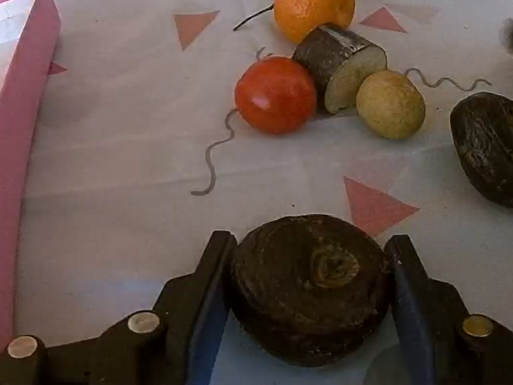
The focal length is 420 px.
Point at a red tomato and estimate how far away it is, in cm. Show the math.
Position in the image: (276, 93)
Opposite edges: (248, 67), (304, 124)
Apparent size = √((304 - 248)² + (124 - 67)²) = 80 px
True size ≈ 2.9 cm
Depth = focal length × true size / apparent size = 420 × 2.9 / 80 = 15.2 cm
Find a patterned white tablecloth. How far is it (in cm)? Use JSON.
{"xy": [150, 137], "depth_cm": 15.1}
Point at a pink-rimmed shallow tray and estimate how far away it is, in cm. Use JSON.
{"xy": [1, 150], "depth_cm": 10.7}
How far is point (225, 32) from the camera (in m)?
0.20
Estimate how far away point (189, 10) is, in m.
0.21
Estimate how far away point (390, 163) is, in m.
0.15
